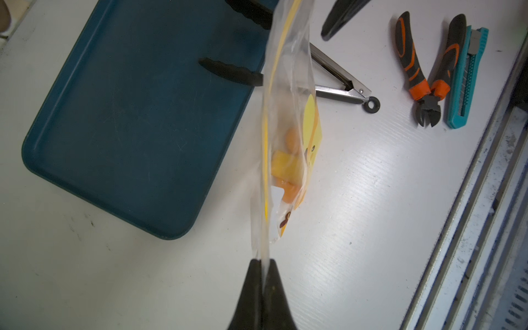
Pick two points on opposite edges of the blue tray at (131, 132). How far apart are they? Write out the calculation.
Physical size ≈ 27.1 cm
Edge pixels: (68, 57), (230, 139)
Apparent size = √((230 − 68)² + (139 − 57)²) = 182 px
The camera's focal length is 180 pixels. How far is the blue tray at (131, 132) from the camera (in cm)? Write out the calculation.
Depth = focal length × physical size / apparent size = 180 × 27.1 / 182 = 26.8 cm
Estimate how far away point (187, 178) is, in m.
0.258
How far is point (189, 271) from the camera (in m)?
0.249
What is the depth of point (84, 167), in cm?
26.3
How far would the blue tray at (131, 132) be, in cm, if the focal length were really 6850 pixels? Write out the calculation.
Depth = focal length × physical size / apparent size = 6850 × 27.1 / 182 = 1020.0 cm
